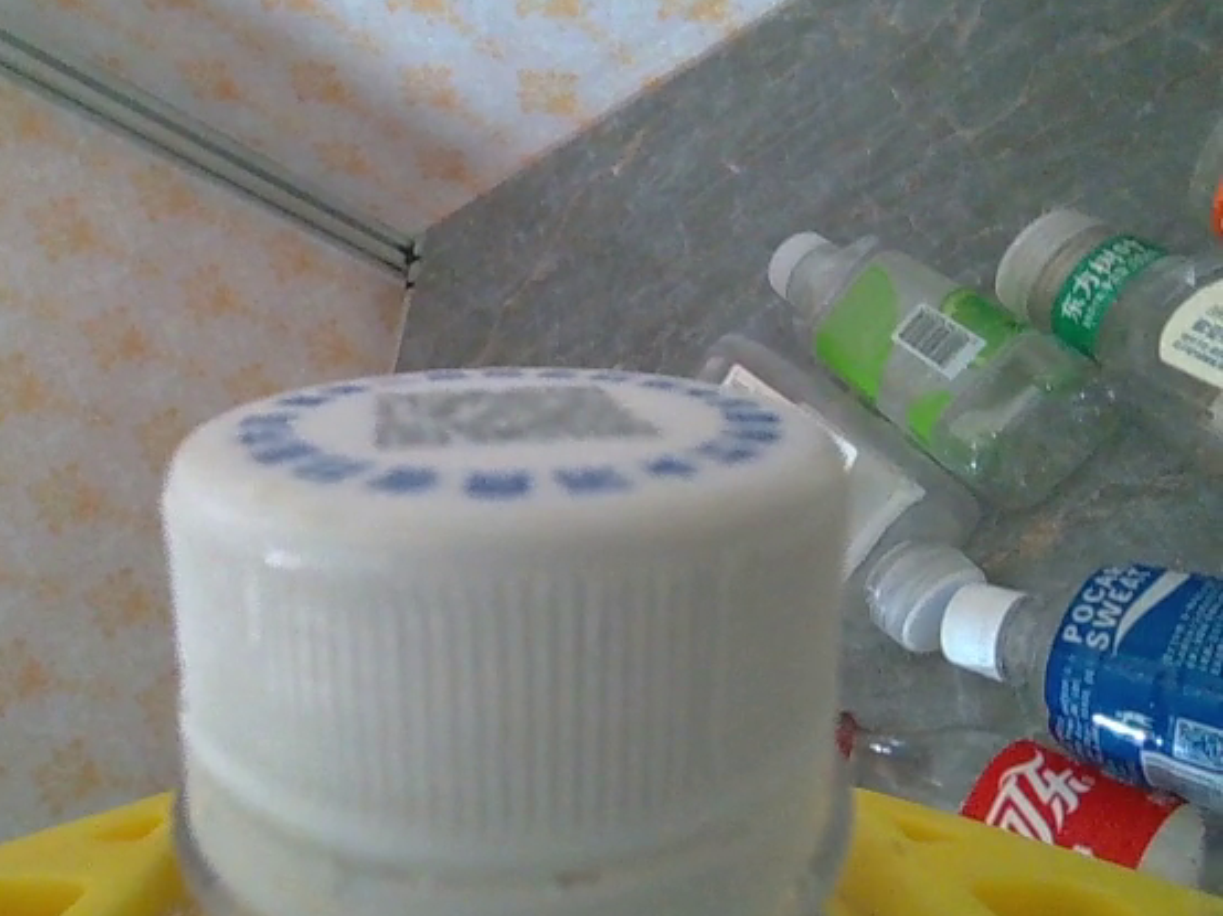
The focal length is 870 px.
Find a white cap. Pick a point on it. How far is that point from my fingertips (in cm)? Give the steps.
Where the fingertips would meet: at (529, 827), depth ~ 9.3 cm
White cap: at (506, 643), depth ~ 5.0 cm
Forward = object depth - fingertip depth = 5.0 - 9.3 = -4.3 cm
Right of the fingertips ~ -0.1 cm
Down from the fingertips ~ -2.7 cm
Distance = sqrt(forward**2 + right**2 + down**2) = sqrt((-4.3)**2 + (-0.1)**2 + (-2.7)**2) = 5.1 cm
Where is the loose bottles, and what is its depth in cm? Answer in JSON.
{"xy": [959, 367], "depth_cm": 30.6}
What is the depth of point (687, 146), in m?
0.553
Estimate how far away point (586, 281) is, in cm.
59.8
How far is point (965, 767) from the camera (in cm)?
32.1
